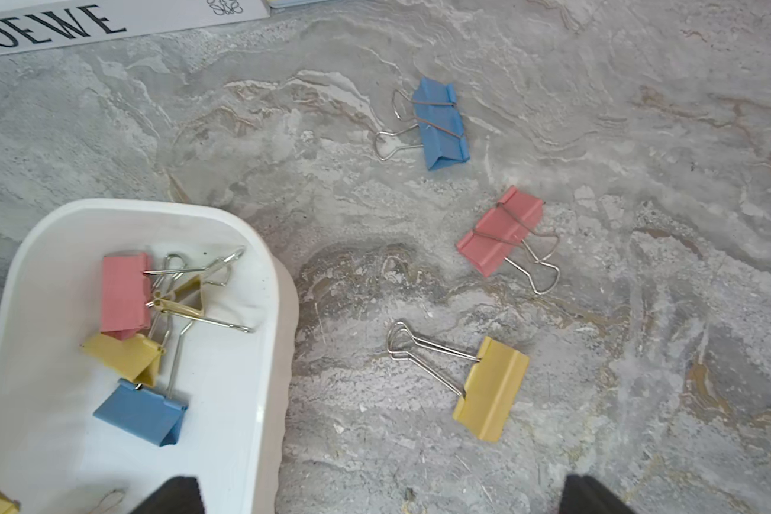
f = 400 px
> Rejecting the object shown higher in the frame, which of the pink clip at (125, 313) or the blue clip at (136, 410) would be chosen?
the blue clip
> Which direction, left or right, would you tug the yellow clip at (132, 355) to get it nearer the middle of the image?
right
